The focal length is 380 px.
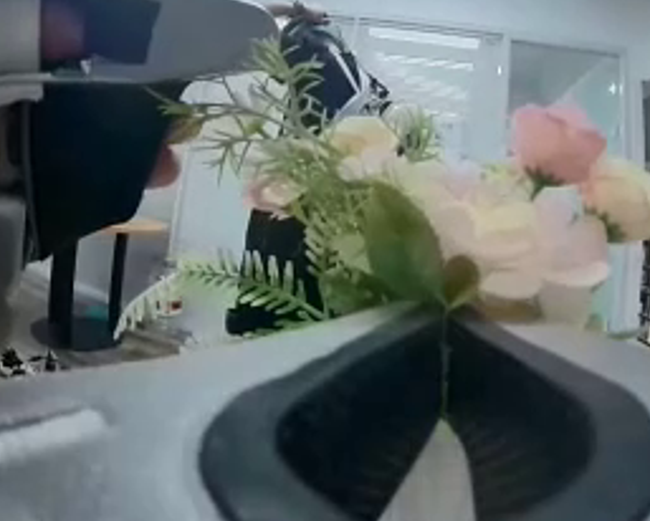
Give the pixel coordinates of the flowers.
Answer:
(486, 211)

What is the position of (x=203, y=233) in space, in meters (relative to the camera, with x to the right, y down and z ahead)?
(-0.878, -0.164, 2.914)

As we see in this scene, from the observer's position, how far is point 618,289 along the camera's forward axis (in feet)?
7.48

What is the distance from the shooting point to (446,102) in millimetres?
2357

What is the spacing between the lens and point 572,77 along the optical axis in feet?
7.01

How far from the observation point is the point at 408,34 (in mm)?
2376

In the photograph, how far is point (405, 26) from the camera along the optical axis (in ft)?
7.75

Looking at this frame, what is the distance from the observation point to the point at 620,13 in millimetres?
1859

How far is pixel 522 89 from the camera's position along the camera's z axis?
7.418ft

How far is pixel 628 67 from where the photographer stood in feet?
6.31
